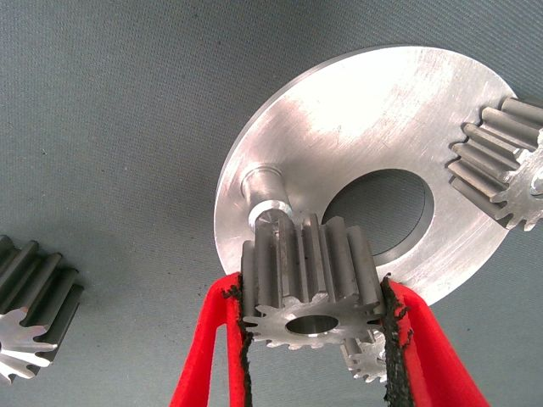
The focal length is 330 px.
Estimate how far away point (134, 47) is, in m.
0.101
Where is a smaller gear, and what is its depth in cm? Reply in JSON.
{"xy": [365, 358], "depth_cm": 14.7}
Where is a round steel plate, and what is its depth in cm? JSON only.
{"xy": [366, 112], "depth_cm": 11.5}
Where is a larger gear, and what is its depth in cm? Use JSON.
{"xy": [40, 294], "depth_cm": 12.1}
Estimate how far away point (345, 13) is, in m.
0.105
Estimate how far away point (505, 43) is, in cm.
11.8
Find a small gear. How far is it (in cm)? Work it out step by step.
Position in the image: (498, 169)
Edges: (495, 109), (495, 220)
Apparent size = 220 − 109 = 111 px
Physical size ≈ 3.8 cm
Distance from the camera = focal length × physical size / apparent size = 330 × 3.8 / 111 = 11.3 cm
